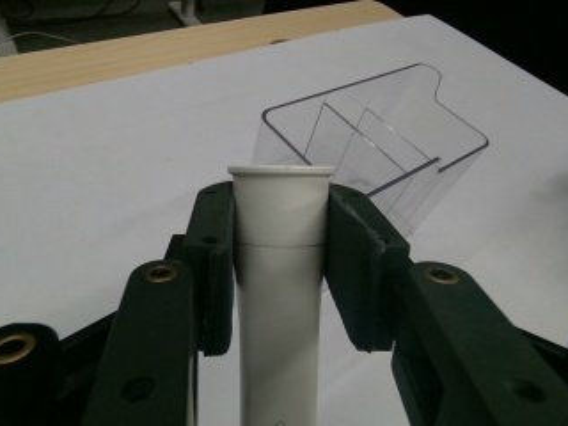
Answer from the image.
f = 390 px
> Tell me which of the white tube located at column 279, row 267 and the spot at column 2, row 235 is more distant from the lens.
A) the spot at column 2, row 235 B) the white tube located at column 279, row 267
A)
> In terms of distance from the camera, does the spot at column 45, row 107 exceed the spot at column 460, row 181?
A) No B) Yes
A)
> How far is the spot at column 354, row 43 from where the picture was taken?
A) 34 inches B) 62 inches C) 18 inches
C)
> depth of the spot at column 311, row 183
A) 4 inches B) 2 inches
A)
